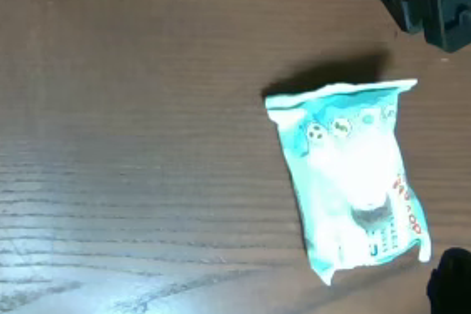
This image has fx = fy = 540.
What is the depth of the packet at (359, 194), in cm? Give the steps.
Real size ≈ 11.0 cm
Edge pixels: (338, 84), (373, 265)
Size in the image = √((373 − 338)² + (265 − 84)²) = 184 px
Depth = focal length × real size / size in the image = 540 × 11.0 / 184 = 32.3 cm
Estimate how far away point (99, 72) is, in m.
0.311
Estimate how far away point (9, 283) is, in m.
0.310
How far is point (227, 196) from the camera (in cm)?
32.7
